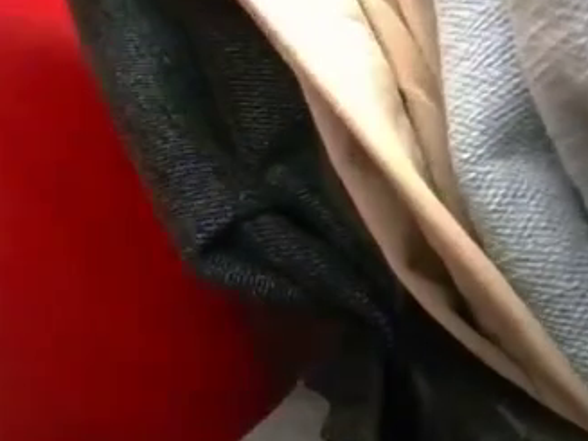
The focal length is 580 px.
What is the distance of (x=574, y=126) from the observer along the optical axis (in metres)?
0.062

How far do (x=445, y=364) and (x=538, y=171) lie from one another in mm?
28

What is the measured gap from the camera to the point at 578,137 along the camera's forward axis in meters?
0.062

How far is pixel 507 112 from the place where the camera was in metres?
0.068

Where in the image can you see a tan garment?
(365, 117)

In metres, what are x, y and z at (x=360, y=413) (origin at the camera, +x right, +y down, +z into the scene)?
(0.007, 0.022, 0.065)

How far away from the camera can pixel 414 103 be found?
0.252ft

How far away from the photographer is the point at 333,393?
0.226 ft

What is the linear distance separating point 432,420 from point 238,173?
0.146 feet

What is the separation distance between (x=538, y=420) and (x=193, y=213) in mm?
54

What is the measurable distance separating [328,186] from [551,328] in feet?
0.123

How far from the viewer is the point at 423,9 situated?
7.8 centimetres

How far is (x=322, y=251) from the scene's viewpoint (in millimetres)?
90

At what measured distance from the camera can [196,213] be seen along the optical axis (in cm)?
8.8

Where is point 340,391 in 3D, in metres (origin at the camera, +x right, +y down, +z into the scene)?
(0.006, 0.021, 0.069)
